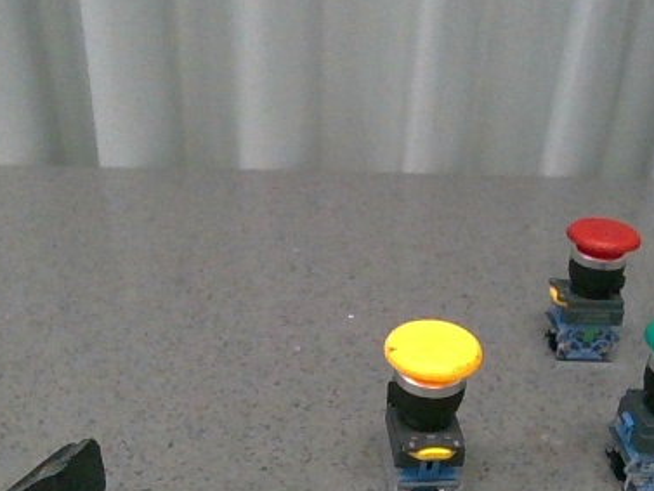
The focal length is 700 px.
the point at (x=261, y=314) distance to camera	0.436 m
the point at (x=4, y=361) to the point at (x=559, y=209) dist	0.469 m
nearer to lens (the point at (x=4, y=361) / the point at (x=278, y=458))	The point at (x=278, y=458)
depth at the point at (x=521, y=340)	0.416 m
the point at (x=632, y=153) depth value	0.713 m
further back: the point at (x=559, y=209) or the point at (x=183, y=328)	The point at (x=559, y=209)
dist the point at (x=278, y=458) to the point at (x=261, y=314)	0.134 m
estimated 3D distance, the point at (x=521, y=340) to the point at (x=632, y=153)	0.383 m
